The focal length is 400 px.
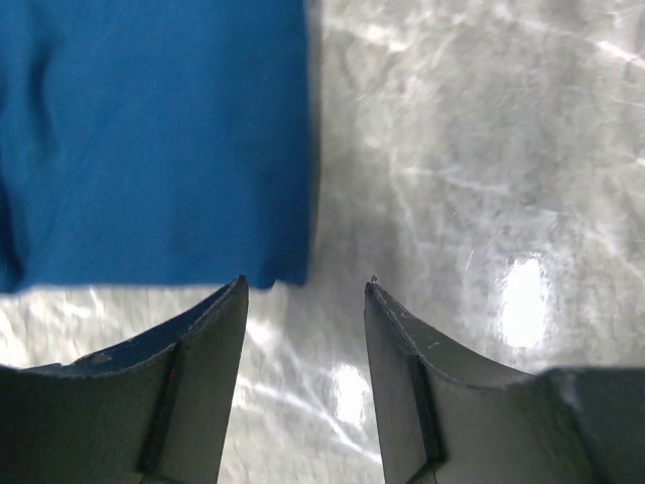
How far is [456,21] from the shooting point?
171 millimetres

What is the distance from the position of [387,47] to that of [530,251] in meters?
0.11

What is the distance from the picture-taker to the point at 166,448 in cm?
7.4

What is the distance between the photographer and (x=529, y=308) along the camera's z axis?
0.17m

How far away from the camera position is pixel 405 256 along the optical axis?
17.9 centimetres

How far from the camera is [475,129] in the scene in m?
0.17

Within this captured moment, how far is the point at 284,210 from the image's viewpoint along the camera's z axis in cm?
18.7

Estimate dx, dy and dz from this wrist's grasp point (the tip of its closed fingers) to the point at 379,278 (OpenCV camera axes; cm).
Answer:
(3.3, -0.2, 3.3)

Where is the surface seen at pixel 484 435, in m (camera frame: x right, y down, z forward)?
(0.020, 0.024, 0.049)

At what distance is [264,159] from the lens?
0.612 ft

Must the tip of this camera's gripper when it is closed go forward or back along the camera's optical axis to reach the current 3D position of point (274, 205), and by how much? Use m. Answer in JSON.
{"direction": "forward", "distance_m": 0.038}

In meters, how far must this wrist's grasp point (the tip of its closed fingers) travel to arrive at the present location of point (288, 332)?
0.05

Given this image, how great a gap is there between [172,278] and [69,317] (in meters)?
0.07

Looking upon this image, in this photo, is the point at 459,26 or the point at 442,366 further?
the point at 459,26

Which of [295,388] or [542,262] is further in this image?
[295,388]

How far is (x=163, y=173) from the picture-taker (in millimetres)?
197

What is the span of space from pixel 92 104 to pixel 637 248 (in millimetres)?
263

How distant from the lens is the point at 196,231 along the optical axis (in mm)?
194

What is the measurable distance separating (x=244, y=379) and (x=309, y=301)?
53mm

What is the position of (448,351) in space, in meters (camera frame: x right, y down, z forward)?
(0.027, 0.023, 0.084)

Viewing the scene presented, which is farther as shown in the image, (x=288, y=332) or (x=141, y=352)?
(x=288, y=332)

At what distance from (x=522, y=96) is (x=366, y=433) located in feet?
0.55

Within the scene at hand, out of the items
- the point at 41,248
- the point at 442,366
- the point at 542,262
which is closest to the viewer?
the point at 442,366

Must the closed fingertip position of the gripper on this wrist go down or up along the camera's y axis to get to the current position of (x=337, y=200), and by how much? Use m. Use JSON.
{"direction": "up", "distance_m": 0.038}

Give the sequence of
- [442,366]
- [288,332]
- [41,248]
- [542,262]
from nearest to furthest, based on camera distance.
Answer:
[442,366] → [542,262] → [288,332] → [41,248]

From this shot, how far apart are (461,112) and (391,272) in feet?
0.25

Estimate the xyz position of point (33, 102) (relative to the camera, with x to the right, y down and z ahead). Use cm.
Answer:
(-15.1, -7.5, 20.5)
